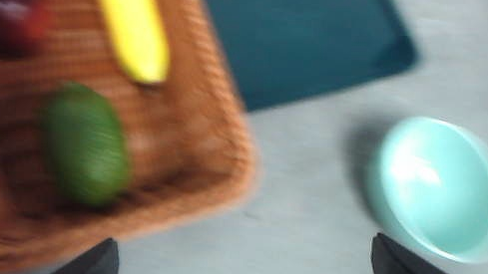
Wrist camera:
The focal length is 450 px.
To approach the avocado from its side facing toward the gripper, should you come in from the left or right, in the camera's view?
right

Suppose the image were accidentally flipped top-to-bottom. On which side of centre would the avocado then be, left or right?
left

